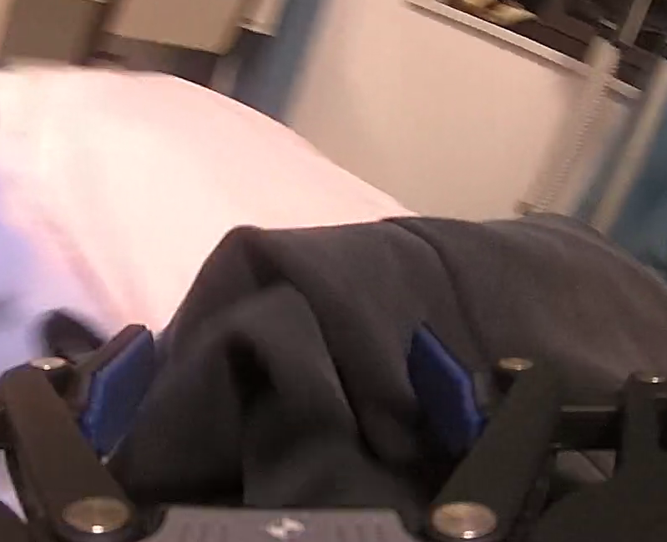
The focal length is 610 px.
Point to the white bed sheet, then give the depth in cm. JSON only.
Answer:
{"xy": [146, 149], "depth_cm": 41.4}

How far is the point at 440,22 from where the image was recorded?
1.532 m

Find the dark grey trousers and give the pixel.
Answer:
(462, 317)

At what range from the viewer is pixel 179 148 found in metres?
0.435

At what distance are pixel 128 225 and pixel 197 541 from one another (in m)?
0.294

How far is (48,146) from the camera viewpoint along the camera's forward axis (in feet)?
1.193

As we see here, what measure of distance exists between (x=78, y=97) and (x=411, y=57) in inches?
50.81

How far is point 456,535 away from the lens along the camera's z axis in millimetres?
59

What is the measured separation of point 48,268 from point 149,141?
18.1cm

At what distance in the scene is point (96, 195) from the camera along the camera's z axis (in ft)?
1.116

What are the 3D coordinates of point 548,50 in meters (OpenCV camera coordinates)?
(0.530, -0.515, 1.378)

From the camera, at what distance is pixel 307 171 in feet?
1.590

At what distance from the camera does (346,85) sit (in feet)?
5.623

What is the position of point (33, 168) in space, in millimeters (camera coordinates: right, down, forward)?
(-178, -58, 338)

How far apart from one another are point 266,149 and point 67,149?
175mm

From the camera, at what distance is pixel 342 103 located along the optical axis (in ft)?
5.655
